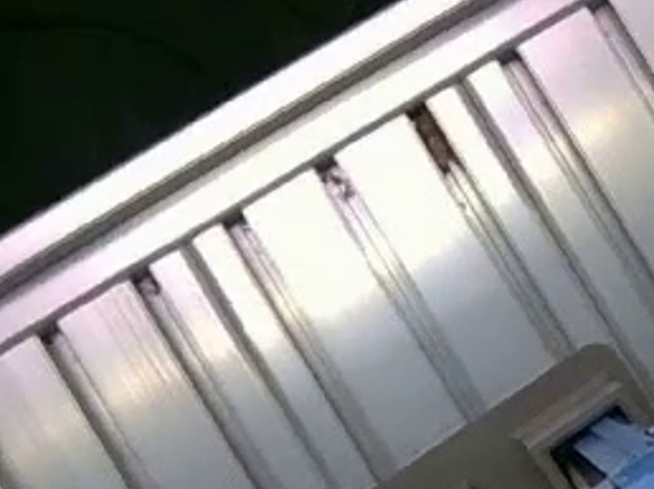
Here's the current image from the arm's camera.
Query: How far would I have to move to get from pixel (x=472, y=229) to pixel (x=584, y=211) in a straight line? I need it in centimetres. Use a full sentence.
Result: The actual distance between pixel (x=472, y=229) and pixel (x=584, y=211) is close to 4.3 cm.
Query: I want to know how far pixel (x=125, y=34) is from the camera. I need it in centimetres. Use a full sentence.
Result: Pixel (x=125, y=34) has a depth from the camera of 128.5 cm.
Query: Report the point-to-point distance between pixel (x=384, y=439) and pixel (x=26, y=272). I need it in centimetres. Use a full sentence.
Result: The distance from pixel (x=384, y=439) to pixel (x=26, y=272) is 14.8 cm.
Query: Camera-to-pixel (x=472, y=229) range? I need it in centimetres. Use a full sentence.
Result: Pixel (x=472, y=229) is at a depth of 37.9 cm.
